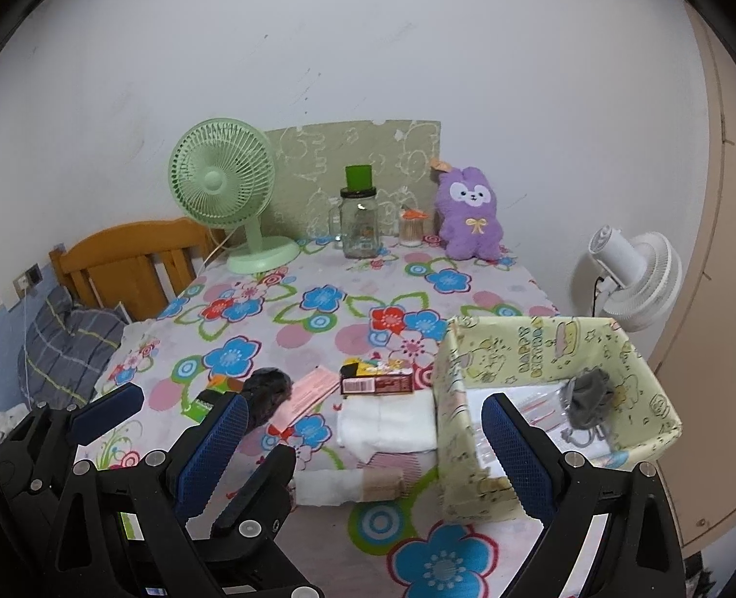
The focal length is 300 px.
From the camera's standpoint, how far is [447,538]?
0.557 ft

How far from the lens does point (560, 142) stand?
0.558m

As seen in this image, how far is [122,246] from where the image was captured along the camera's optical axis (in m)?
0.708

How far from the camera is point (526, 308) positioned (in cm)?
43.0

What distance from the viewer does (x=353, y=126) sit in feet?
1.937

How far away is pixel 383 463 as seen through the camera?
0.237 meters

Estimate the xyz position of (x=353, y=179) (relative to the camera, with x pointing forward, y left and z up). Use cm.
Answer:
(53.5, 2.6, 22.8)

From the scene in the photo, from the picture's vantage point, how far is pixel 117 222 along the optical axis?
2.276 feet

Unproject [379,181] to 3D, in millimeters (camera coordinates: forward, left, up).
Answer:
(659, -27, 273)

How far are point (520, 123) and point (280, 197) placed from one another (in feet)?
2.011

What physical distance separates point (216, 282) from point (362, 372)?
424 millimetres

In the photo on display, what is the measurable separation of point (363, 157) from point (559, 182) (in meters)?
0.506

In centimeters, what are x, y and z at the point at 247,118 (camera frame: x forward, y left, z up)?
(57.4, 28.2, 43.4)

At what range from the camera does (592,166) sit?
22.56 inches

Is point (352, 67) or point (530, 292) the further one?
point (352, 67)

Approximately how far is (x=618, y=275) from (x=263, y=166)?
0.820 metres

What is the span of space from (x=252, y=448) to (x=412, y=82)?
0.718 meters

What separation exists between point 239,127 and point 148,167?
1.527 feet

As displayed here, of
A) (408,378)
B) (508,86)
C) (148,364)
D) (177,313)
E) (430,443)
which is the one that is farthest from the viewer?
(508,86)

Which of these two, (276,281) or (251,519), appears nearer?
(251,519)

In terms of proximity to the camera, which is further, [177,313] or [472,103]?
[472,103]

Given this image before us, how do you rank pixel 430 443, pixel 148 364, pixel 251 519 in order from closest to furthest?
1. pixel 251 519
2. pixel 430 443
3. pixel 148 364

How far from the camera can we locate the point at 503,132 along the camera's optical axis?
1.871 feet
